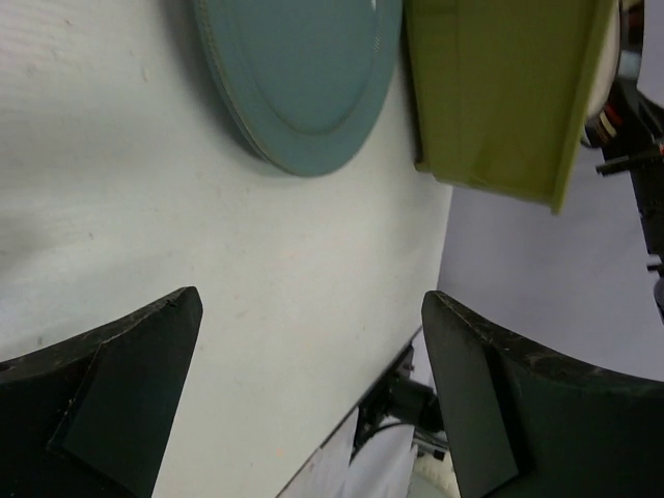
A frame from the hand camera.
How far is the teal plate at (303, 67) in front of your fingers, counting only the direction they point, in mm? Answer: 168 millimeters from the fingertips.
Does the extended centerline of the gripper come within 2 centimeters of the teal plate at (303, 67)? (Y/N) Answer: Y
